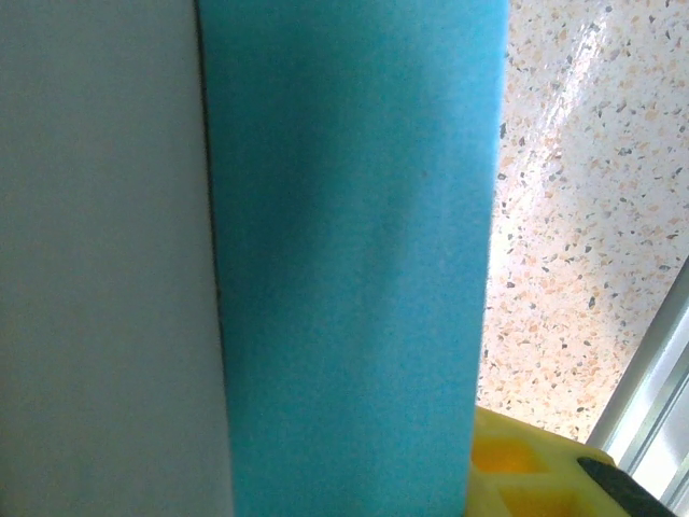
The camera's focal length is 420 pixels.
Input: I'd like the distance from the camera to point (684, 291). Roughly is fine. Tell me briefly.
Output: The depth of point (684, 291) is 182 millimeters.
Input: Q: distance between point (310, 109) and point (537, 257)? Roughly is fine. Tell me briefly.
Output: The vector from point (310, 109) to point (537, 257) has a length of 158 millimeters.
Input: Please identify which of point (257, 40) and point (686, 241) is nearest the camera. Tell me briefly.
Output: Looking at point (257, 40) and point (686, 241), the camera sits closer to point (257, 40).
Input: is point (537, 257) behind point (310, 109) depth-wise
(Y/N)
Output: Y.
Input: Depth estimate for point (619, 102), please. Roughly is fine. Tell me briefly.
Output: From the lens, point (619, 102) is about 162 millimeters away.
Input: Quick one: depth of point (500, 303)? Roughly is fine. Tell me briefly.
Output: In camera coordinates, point (500, 303) has a depth of 183 millimeters.
